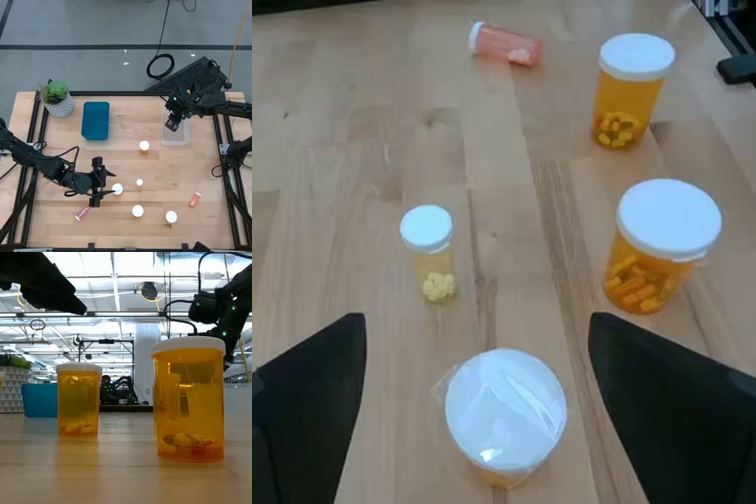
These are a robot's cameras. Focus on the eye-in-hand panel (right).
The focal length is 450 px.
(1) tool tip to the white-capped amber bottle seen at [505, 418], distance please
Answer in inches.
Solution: 2.7
